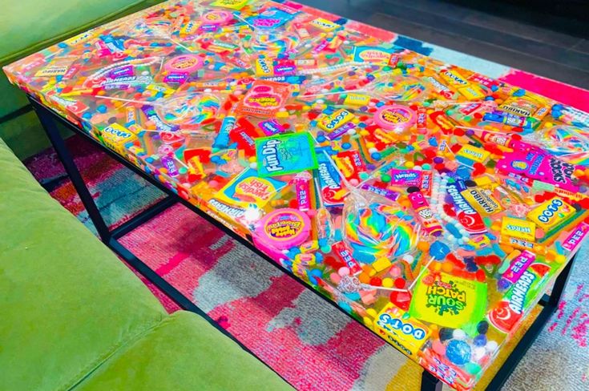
depth from camera for the spot at (252, 35)
A rough figure will do. 5 feet or so.
How far would I have to move to get from the black table leg at (70, 169) to the round candy at (282, 230) in a straight line? A rough figure will do. Around 2 feet, point to point.
Of the two, the round candy at (282, 230) and the black table leg at (70, 169), which one is farther back? The black table leg is more distant.
How far off is the spot at (387, 191) from the spot at (40, 42)? A rough figure will do. I'd say 3 feet.
